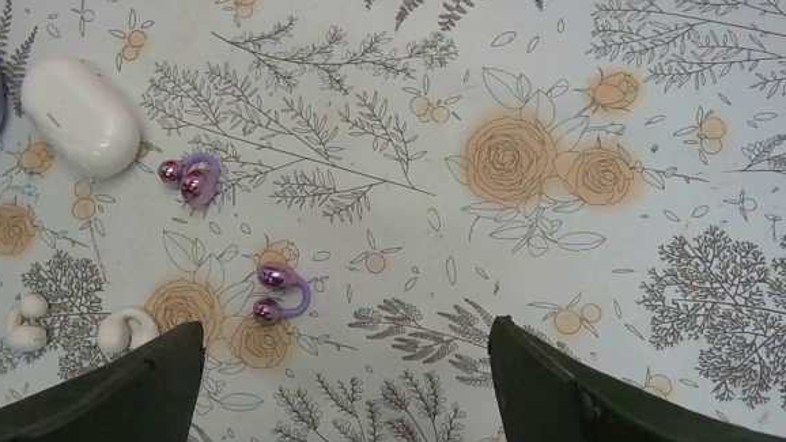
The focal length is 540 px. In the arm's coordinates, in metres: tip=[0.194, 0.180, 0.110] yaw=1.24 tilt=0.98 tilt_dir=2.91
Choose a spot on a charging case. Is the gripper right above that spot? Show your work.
Charging case: pixel (76, 109)
Going straight down, the gripper lands at: (379, 328)
Gap right in the image ~ -0.140 m
Gap up in the image ~ 0.101 m
Image right, in the arm's axes = (cos(yaw), sin(yaw)) = (cos(1.24), sin(1.24)) = (0.325, 0.946)
Image up, in the arm's axes = (-sin(yaw), cos(yaw)) = (-0.946, 0.325)
Move = gap right * image right + gap up * image up = -0.140 * (0.325, 0.946) + 0.101 * (-0.946, 0.325) = (-0.141, -0.100) m
Target = tip + move = (0.194, 0.180) + (-0.141, -0.100) = (0.053, 0.080) m
Distance to move = sqrt((-0.141)**2 + (-0.100)**2) = 0.173 m
Lined up (within 0.02 m)? 0.173 >= 0.02, so no
